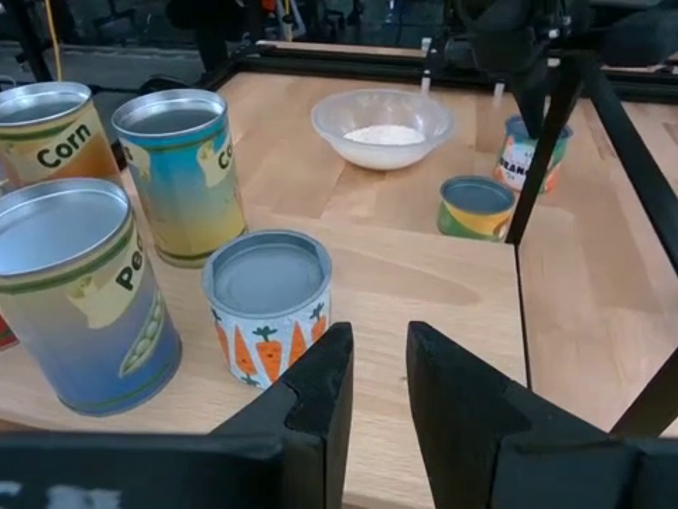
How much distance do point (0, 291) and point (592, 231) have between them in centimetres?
43.6

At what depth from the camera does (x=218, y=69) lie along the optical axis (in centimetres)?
72.4

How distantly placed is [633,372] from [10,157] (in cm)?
41.6

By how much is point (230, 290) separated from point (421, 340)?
145 millimetres

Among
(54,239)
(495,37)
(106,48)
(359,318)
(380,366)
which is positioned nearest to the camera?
(54,239)

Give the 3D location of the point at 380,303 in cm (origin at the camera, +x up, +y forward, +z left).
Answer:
(-3.1, 28.7, -2.6)

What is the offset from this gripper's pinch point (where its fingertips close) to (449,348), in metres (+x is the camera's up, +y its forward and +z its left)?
(0.002, -0.021, -0.012)

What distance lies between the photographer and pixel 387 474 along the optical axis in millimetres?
206

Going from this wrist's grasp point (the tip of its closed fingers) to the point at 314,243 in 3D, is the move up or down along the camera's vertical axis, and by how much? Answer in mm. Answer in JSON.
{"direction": "up", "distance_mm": 26}

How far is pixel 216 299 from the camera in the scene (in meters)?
0.21

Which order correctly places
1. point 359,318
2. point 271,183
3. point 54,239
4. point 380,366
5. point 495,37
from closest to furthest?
point 54,239 < point 380,366 < point 359,318 < point 495,37 < point 271,183

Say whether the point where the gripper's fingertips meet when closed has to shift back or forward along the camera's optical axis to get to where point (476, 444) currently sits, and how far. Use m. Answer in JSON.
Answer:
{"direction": "back", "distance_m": 0.044}

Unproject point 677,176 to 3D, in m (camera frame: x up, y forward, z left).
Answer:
(0.084, 0.491, -0.363)

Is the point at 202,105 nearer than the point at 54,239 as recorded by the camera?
No

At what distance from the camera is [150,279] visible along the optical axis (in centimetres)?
21.5

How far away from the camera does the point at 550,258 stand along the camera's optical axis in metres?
0.39

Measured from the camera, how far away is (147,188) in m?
0.27

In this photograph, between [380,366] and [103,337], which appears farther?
[380,366]

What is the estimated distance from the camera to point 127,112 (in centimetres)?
27.6

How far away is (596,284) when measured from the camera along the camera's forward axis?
1.187 feet

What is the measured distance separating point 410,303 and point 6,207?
217 millimetres

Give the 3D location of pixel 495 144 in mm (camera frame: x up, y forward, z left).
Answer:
(130, 545, -185)

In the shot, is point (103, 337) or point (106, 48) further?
point (106, 48)

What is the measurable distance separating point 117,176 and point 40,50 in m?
2.94

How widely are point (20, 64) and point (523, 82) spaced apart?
393.7 centimetres

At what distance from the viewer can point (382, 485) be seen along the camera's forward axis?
0.20 m

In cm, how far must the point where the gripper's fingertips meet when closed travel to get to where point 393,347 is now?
15.6
